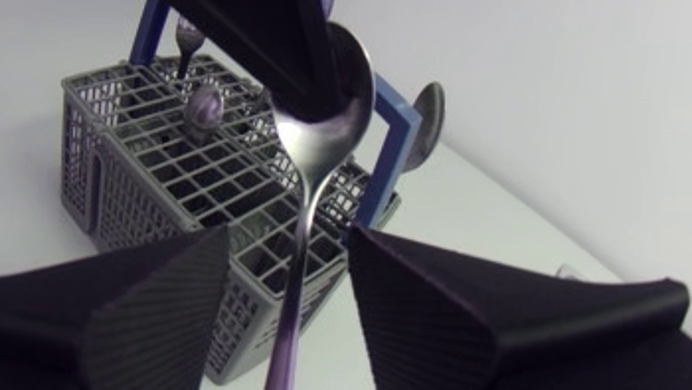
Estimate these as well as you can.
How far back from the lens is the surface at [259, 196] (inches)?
Around 10.5 in.
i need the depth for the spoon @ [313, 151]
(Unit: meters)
Around 0.129 m.
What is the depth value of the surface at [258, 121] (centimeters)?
Around 32.4 cm.
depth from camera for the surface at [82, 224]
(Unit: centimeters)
Around 31.2 cm.
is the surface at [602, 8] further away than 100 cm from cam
No.
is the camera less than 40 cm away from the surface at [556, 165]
No.
